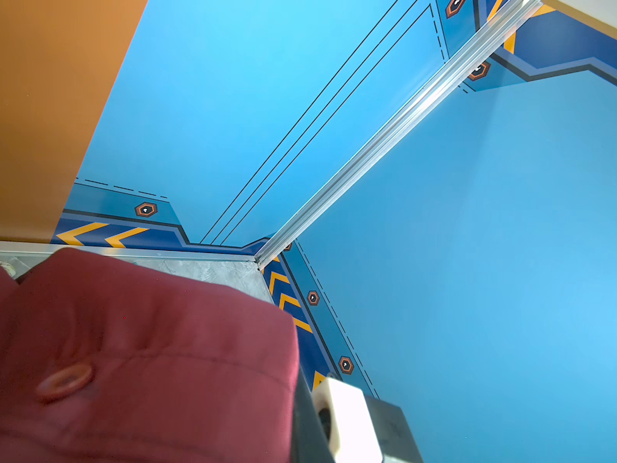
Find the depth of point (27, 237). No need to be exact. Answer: 17 inches.
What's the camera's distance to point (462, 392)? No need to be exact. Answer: 23 inches.
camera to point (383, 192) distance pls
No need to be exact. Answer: 29 inches.
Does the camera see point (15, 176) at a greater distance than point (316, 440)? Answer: Yep.
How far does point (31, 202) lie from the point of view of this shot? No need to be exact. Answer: 16 inches.
